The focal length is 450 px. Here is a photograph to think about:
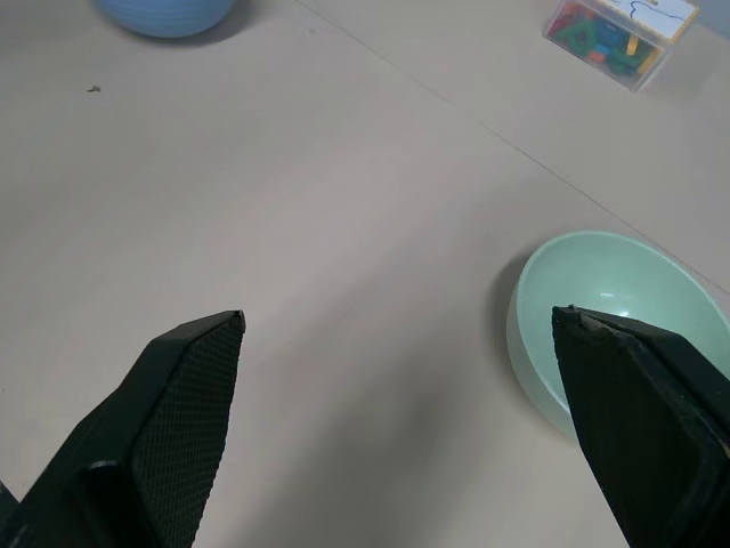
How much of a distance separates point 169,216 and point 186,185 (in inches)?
1.05

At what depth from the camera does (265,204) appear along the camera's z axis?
0.991 feet

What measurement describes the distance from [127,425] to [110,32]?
39.7cm

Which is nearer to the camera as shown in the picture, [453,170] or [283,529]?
[283,529]

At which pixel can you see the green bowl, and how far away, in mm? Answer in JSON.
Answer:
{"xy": [616, 274], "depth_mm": 305}

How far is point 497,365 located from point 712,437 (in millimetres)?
224

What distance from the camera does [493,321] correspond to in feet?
0.950

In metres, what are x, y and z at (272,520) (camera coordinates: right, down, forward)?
(-0.040, 0.116, 0.209)

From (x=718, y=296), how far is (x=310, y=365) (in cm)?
31.6

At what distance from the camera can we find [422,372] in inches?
10.40

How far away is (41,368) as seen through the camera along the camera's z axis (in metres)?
0.226

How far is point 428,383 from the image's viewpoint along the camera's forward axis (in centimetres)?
26.1

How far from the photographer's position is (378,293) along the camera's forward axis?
285 mm

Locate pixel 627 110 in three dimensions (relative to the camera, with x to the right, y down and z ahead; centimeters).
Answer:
(26.9, -16.2, 44.3)

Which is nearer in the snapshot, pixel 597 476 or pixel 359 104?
pixel 597 476

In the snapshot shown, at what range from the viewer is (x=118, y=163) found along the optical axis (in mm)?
295

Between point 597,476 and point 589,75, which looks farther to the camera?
point 589,75

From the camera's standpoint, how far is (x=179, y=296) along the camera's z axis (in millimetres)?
259
